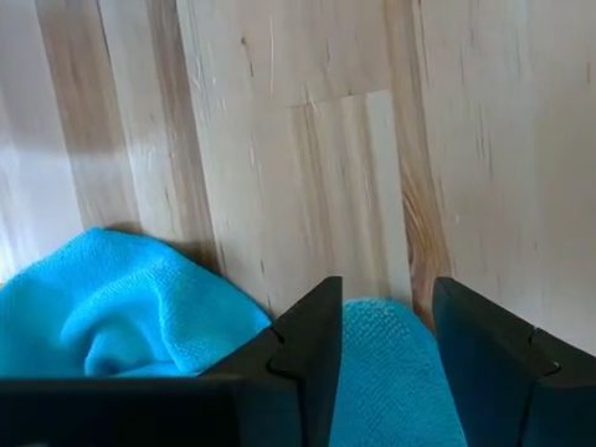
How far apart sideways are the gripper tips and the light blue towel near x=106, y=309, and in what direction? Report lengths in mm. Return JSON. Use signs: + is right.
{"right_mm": -136}
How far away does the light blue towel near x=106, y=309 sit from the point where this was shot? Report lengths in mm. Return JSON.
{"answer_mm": 198}
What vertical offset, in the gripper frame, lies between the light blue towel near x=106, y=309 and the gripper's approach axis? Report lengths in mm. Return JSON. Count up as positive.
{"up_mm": -51}
